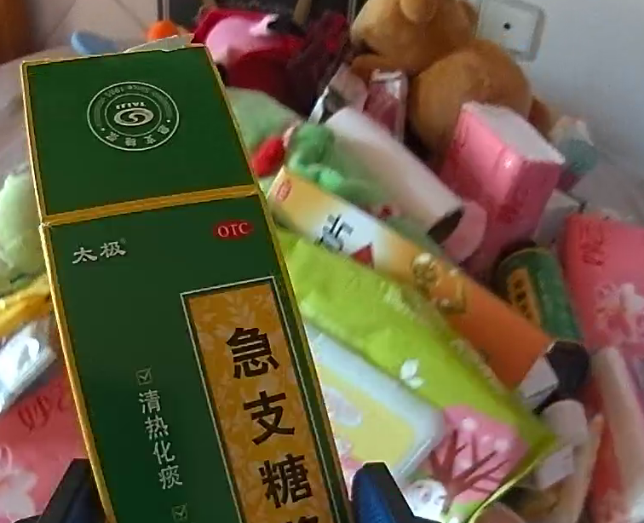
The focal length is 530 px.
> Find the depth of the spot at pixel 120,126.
4.7 in
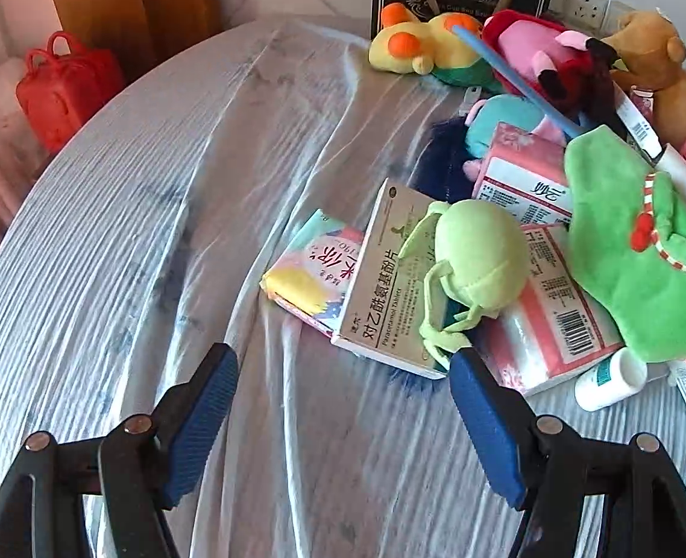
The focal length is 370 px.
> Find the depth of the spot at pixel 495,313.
8.3 in
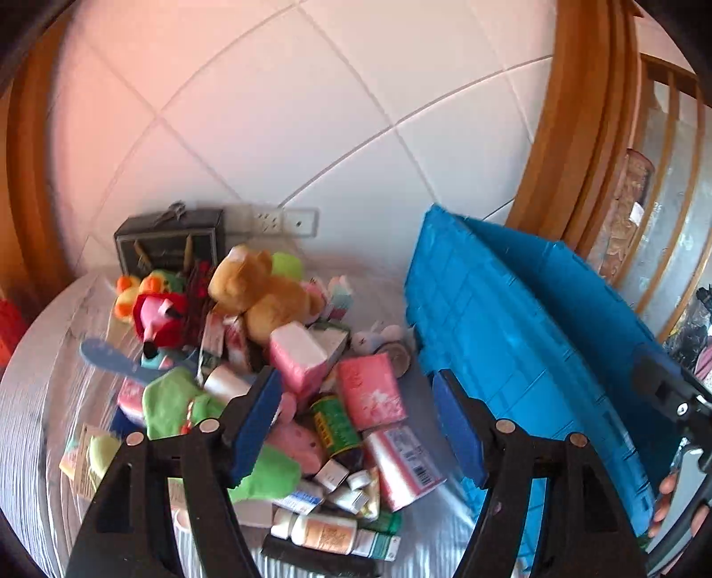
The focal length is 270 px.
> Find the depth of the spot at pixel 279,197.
24.8 in
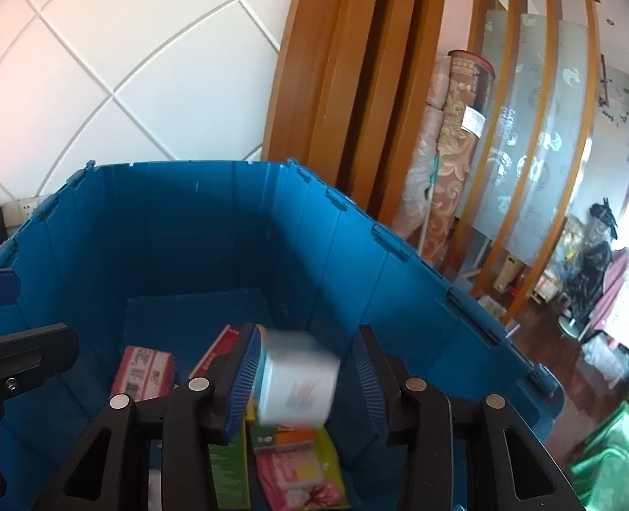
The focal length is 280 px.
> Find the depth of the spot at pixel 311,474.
10.8 in
